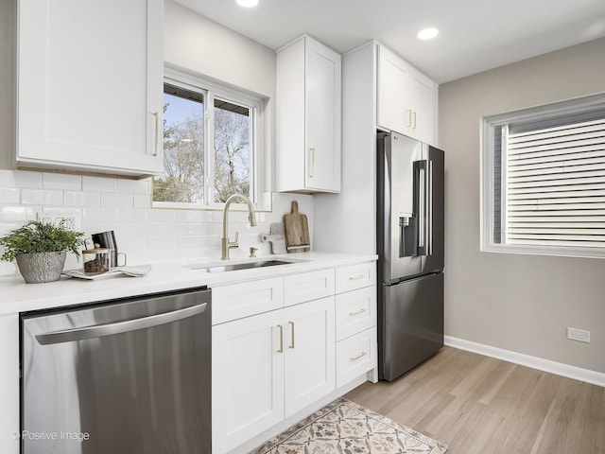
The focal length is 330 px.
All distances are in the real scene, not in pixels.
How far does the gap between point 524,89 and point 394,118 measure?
1.13 m

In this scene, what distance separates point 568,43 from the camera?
98.0 inches

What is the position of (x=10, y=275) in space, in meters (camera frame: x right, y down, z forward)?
(-1.28, 0.21, 1.47)

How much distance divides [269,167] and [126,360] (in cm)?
172

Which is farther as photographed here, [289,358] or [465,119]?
[465,119]

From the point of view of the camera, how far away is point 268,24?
7.35 ft

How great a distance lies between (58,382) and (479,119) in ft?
11.0

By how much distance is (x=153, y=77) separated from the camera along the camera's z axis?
1.58 meters

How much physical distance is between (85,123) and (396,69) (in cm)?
224

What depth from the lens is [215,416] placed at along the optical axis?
1.50 m

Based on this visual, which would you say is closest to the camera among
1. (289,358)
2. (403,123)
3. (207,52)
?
(289,358)

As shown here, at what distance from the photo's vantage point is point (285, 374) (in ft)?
5.89

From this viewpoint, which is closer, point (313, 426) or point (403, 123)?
point (313, 426)

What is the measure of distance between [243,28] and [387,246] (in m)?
1.81

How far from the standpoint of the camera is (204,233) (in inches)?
86.3

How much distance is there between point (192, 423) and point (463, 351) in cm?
254

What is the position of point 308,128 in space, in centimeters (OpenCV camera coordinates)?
(4, -71, 240)

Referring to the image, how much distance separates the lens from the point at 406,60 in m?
2.78

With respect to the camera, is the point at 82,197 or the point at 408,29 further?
the point at 408,29

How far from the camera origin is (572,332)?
2551 mm

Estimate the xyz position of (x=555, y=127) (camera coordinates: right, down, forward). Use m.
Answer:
(2.04, -0.80, 2.70)

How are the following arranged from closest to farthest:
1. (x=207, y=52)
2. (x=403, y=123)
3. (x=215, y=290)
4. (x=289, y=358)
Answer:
(x=215, y=290) → (x=289, y=358) → (x=207, y=52) → (x=403, y=123)

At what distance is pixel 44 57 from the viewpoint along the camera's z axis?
4.24 feet
